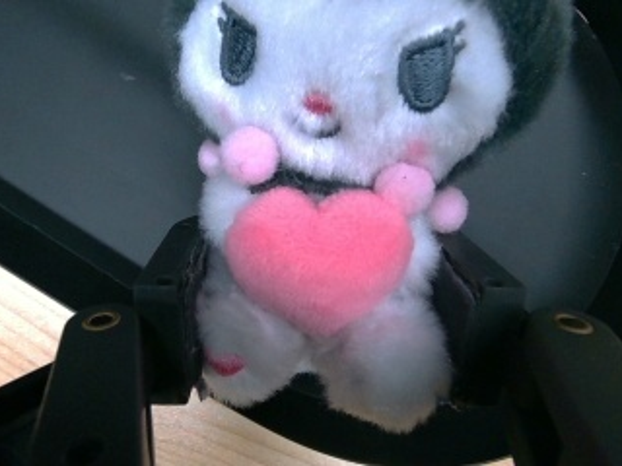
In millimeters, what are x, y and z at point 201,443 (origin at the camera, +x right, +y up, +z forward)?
(-37, -71, 139)

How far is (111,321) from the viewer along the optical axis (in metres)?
0.067

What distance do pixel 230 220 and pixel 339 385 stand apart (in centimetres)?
3.5

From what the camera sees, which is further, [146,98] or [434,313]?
[146,98]

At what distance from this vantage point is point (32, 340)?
131mm

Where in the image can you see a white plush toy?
(321, 127)

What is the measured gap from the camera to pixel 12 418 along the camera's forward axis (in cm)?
5.9

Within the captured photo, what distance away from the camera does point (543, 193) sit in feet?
0.461

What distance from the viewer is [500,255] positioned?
0.141 meters

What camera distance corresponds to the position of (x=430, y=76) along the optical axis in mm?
66

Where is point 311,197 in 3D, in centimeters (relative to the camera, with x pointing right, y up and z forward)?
(0.0, 0.6, 7.5)

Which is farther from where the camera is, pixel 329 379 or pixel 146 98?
pixel 146 98

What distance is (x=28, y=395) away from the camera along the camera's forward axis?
0.062 m

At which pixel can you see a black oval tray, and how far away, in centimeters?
[41,127], 12.6 centimeters

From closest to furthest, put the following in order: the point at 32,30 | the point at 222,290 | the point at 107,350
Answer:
1. the point at 107,350
2. the point at 222,290
3. the point at 32,30

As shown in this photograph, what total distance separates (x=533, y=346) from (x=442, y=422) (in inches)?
2.80

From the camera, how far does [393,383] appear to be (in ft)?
0.234

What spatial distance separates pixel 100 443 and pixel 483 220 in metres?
0.126
